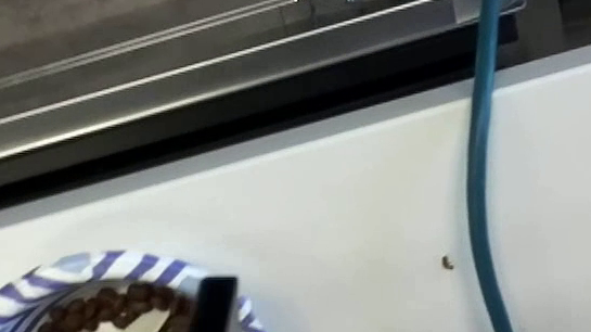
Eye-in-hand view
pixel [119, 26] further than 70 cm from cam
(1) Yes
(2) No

(1) Yes

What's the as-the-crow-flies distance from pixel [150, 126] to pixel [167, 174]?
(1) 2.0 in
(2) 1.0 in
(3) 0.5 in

(1) 2.0 in

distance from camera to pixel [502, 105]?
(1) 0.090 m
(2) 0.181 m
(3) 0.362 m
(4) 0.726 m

(3) 0.362 m

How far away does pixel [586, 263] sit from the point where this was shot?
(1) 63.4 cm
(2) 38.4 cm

(2) 38.4 cm

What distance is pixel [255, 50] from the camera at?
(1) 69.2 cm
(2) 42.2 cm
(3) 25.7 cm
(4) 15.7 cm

(2) 42.2 cm

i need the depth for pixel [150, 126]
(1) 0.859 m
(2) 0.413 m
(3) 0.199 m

(2) 0.413 m

